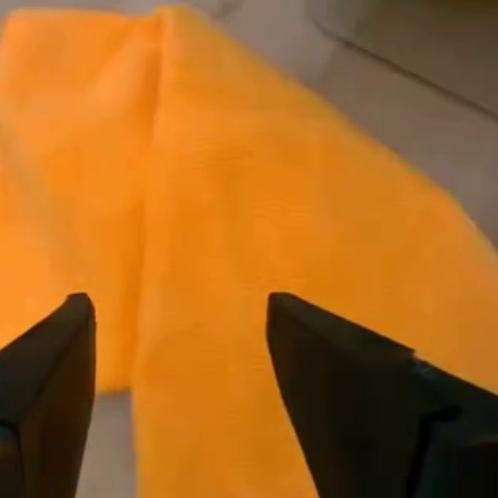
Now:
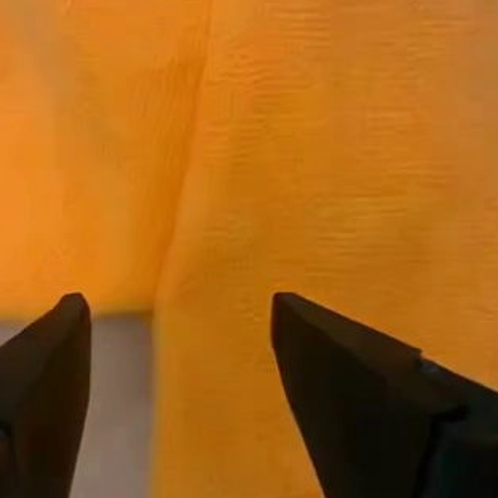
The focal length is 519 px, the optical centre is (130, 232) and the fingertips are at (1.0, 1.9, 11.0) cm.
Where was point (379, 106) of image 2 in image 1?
[271, 223]
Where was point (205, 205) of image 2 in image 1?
[158, 303]
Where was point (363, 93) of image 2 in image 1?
[259, 214]
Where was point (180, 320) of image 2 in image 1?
[149, 393]
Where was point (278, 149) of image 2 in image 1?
[206, 258]
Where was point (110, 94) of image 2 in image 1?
[81, 228]
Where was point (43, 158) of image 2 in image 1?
[39, 279]
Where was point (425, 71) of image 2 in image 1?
[299, 195]
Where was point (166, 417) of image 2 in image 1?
[146, 468]
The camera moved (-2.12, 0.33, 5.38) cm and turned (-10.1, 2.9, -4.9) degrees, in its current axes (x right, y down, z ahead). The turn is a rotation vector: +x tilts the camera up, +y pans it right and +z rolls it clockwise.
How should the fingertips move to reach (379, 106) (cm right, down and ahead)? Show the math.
Match in image 1: (271, 223)
Lens distortion: small
Without the rotation = (271, 223) rotated by (10.1, -2.9, 4.9) degrees = (249, 142)
Parallax in x = 249 - 379 = -130 px
Pixels from centre = 249 - 130 = 119 px
Depth = (focal length * move right - pixels from centre * move ahead) / parallax = (519 * (-2.12) - 119 * 5.38) / (-130) = (-1100.28 - 640.22) / (-130) = -1740.5 / (-130) = 13.4 cm
Right of the camera = (x - centre x) * depth / focal length = (379 - 130) * 13.4 / 519 = 6.4 cm
Down from the camera = (y - centre y) * depth / focal length = (106 - 232) * 13.4 / 519 = -3.3 cm
Offset = (right, down, depth) - fingertips = (6.4, -3.3, 13.4) - (1.0, 1.9, 11.0) = (5.4, -5.2, 2.4) cm
Between the fingers? no
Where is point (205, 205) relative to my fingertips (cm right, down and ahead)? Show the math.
Match in image 1: (158, 303)
Lens distortion: small
Without the rotation = (158, 303) rotated by (10.1, -2.9, 4.9) degrees = (129, 212)
Parallax in x = 129 - 205 = -76 px
Pixels from centre = 129 - 130 = -1 px
Depth = (focal length * move right - pixels from centre * move ahead) / parallax = (519 * (-2.12) - (-1) * 5.38) / (-76) = (-1100.28 - (-5.38)) / (-76) = -1094.9 / (-76) = 14.4 cm
Right of the camera = (x - centre x) * depth / focal length = (205 - 130) * 14.4 / 519 = 2.1 cm
Down from the camera = (y - centre y) * depth / focal length = (205 - 232) * 14.4 / 519 = -0.7 cm
Offset = (right, down, depth) - fingertips = (2.1, -0.7, 14.4) - (1.0, 1.9, 11.0) = (1.1, -2.6, 3.4) cm
Between the fingers? no
